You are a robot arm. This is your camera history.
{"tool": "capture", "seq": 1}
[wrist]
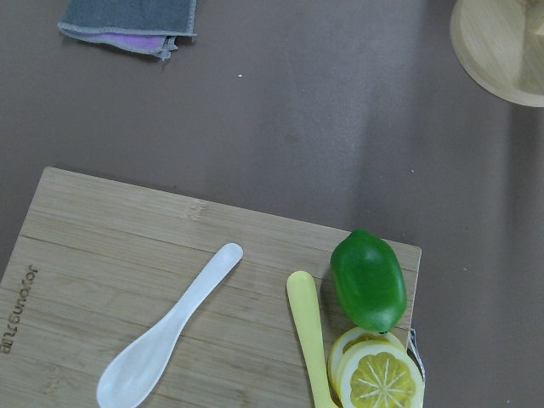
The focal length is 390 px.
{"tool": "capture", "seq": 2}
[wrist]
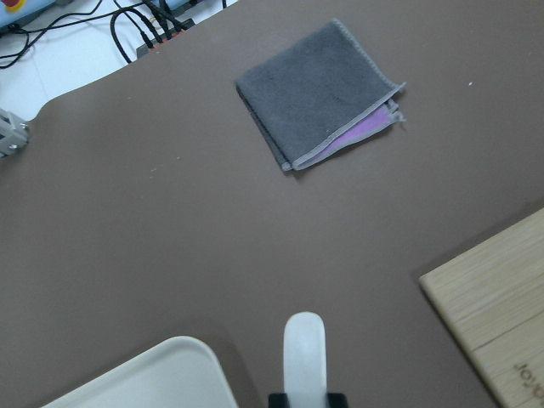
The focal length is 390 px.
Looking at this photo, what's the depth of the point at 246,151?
~0.390 metres
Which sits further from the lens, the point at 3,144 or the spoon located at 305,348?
The point at 3,144
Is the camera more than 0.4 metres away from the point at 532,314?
No
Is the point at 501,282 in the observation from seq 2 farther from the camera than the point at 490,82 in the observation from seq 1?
No
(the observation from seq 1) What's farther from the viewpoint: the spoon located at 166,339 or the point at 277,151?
The point at 277,151
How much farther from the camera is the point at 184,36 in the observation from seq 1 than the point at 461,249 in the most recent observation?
0.062 metres
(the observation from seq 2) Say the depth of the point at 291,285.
~0.345 metres
